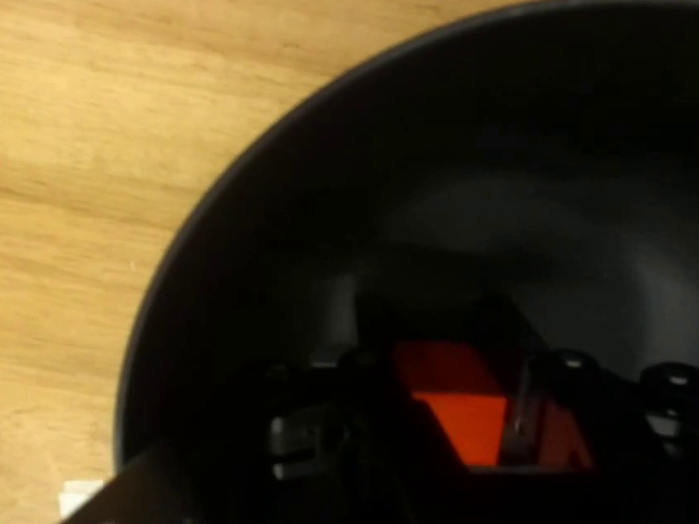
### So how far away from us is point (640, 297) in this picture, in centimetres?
17.0 centimetres.

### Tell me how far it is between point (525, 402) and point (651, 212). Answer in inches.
2.4 inches.

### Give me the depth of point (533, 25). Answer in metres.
0.095 metres.

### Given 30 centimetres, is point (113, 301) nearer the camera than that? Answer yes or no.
Yes.

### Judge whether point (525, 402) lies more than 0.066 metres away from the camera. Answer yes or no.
Yes.

